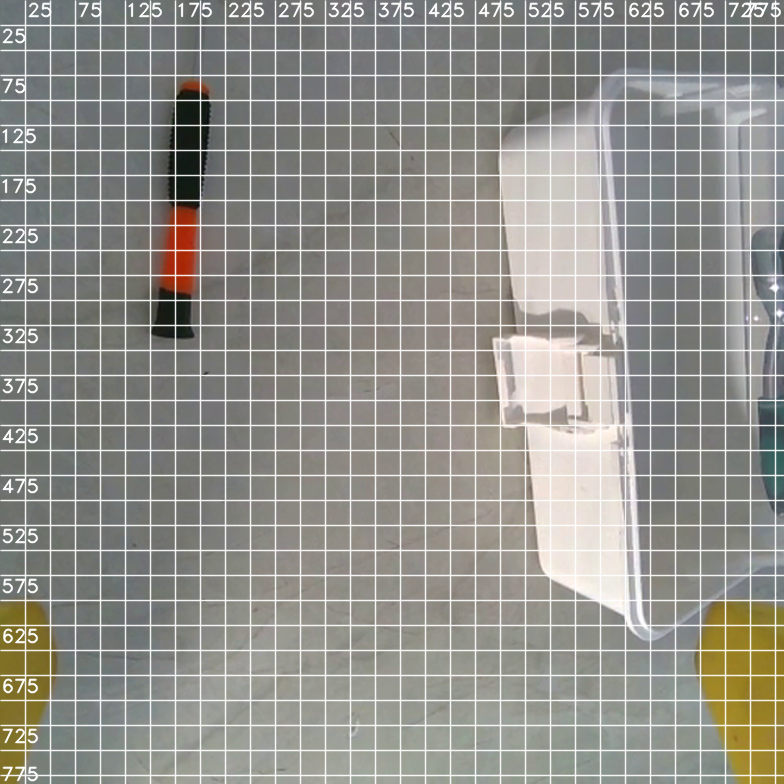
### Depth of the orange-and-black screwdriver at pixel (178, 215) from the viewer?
About 24cm.

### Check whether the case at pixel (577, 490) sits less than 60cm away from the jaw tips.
Yes.

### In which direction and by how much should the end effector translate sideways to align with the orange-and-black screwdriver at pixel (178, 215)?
Left by 7cm.

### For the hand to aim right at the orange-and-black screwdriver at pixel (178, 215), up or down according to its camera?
Up.

